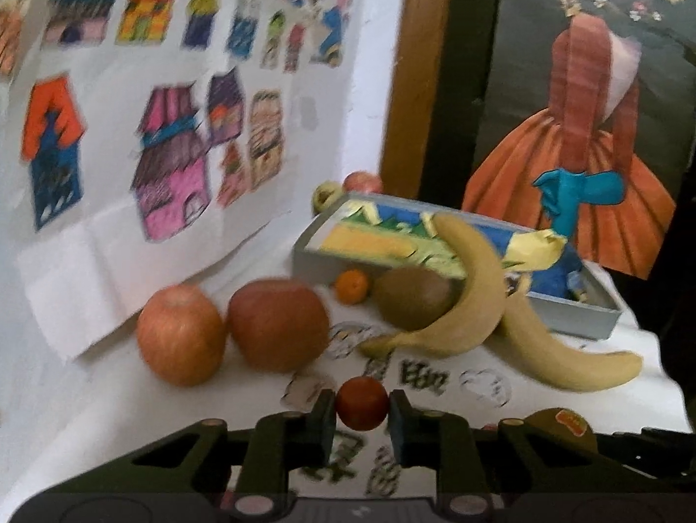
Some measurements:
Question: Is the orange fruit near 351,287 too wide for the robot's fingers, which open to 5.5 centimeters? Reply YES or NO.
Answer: NO

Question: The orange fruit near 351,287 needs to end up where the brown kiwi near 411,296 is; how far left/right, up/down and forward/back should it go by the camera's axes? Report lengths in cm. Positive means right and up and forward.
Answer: 4.9, -0.9, -3.0

